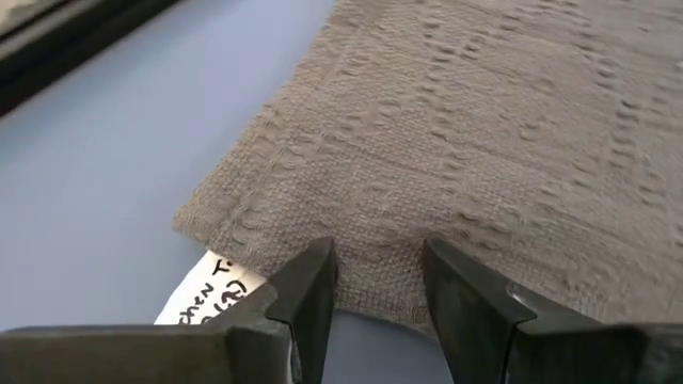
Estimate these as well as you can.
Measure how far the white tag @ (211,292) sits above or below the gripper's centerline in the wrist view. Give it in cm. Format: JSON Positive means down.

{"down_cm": 1.1}

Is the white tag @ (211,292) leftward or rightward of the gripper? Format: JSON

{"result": "left"}

